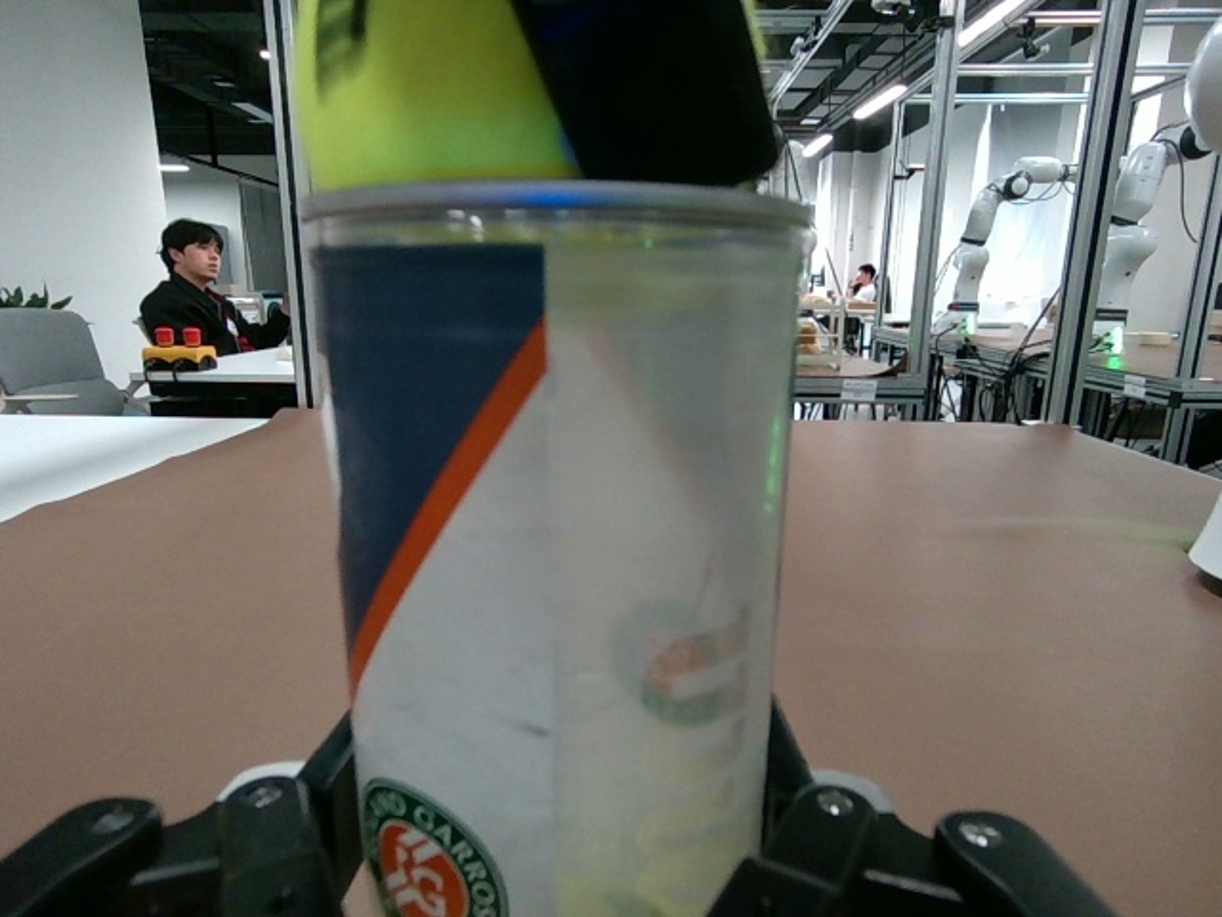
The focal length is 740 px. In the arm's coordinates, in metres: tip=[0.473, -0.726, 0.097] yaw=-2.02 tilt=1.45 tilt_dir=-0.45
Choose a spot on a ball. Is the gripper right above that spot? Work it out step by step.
Ball: at (413, 86)
Spot straight below the gripper: below the picture
Gap right in the picture ~ -0.013 m
Gap up in the picture ~ -0.058 m, after correcting for the viewing angle (in raw pixels, the point is above the landing spot)
Picture right, in the arm's axes = (cos(yaw), sin(yaw)) = (cos(-2.02), sin(-2.02)) = (-0.434, -0.901)
Picture up, in the arm's axes = (-sin(yaw), cos(yaw)) = (0.901, -0.434)
Move = gap right * picture right + gap up * picture up = -0.013 * (-0.434, -0.901) + (-0.058) * (0.901, -0.434) = (-0.047, 0.037) m
Goal = tip + move = (0.473, -0.726) + (-0.047, 0.037) = (0.426, -0.689) m
Distance to move = sqrt((-0.047)**2 + 0.037**2) = 0.060 m
Lined up (within 0.02 m)? 0.060 >= 0.02, so no
